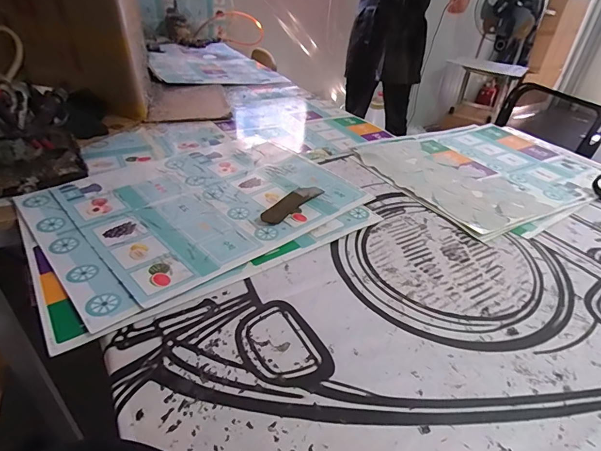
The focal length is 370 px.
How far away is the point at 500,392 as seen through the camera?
16.08 inches

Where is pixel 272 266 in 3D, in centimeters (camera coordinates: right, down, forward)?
(-4.2, 6.3, 56.6)

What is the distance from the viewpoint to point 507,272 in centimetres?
57.5

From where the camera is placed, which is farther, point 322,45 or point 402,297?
point 322,45

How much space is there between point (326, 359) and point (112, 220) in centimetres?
42.0

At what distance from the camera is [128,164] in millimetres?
788

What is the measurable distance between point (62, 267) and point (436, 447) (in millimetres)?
520

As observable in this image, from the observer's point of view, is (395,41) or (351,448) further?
(395,41)

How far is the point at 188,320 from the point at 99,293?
0.126 metres

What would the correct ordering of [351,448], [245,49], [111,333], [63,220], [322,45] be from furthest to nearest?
[322,45]
[245,49]
[63,220]
[111,333]
[351,448]

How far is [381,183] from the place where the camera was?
796mm

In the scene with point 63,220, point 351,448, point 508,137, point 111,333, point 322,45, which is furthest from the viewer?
point 322,45

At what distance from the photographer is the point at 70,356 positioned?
0.423 m

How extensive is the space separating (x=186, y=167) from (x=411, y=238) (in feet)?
1.564

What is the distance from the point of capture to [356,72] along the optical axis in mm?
1853

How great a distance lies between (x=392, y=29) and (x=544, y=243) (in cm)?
133.8

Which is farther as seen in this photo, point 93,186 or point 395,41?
point 395,41

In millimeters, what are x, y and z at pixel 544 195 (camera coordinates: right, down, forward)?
(523, -65, 783)

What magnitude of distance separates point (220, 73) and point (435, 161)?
3.055 ft

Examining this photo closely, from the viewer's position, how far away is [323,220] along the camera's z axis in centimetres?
67.1

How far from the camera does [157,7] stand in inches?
77.86

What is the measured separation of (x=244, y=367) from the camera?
0.425 meters

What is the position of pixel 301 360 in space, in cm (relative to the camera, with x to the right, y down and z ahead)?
(0.1, 15.8, 43.6)
